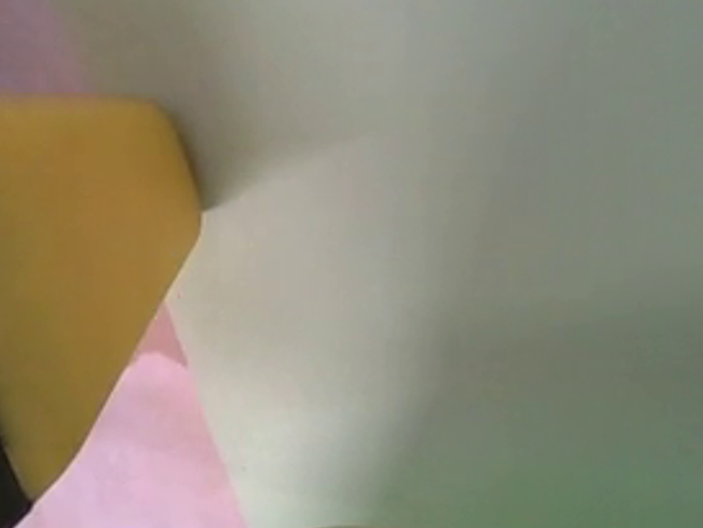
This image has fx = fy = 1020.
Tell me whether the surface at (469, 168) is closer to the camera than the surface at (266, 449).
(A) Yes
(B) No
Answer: (A)
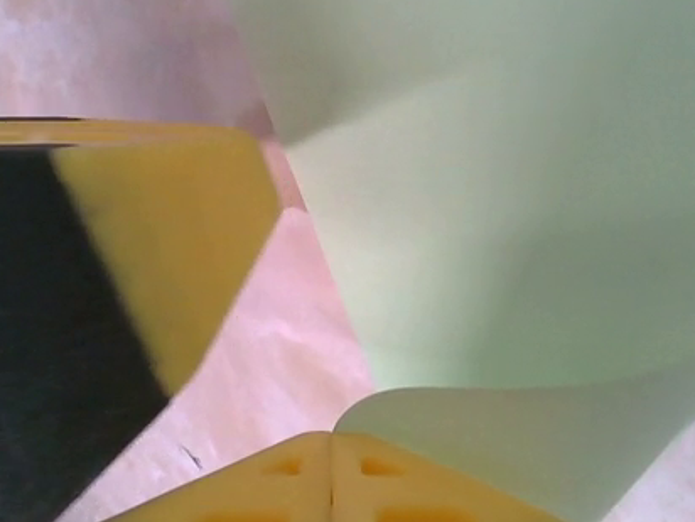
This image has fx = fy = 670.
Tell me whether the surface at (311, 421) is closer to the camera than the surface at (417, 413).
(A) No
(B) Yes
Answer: (A)
